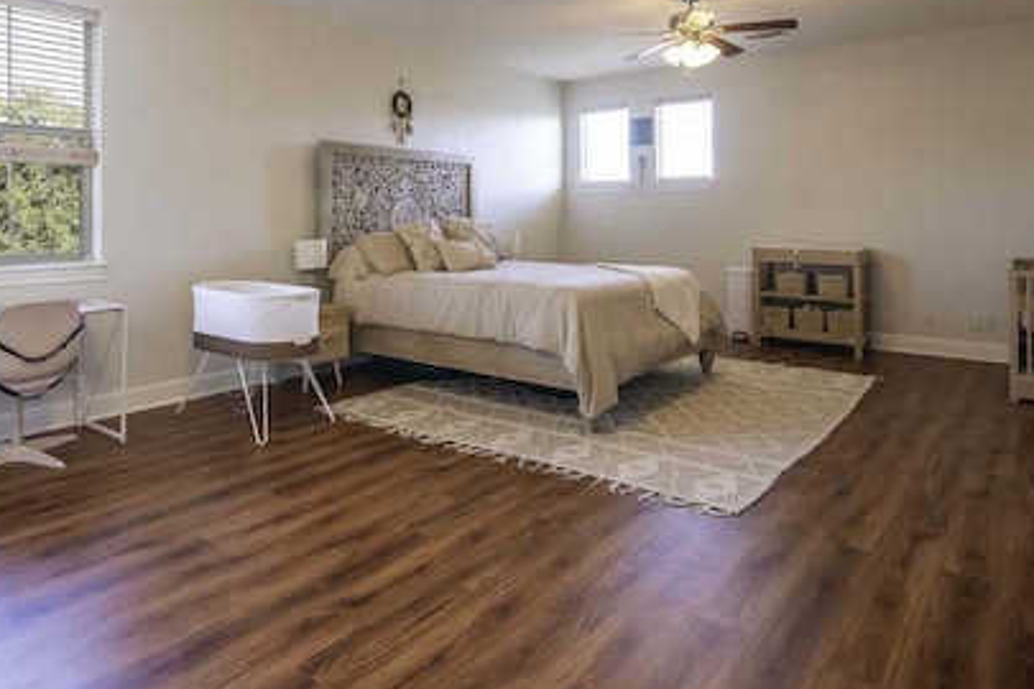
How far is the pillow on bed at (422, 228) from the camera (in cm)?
552.3
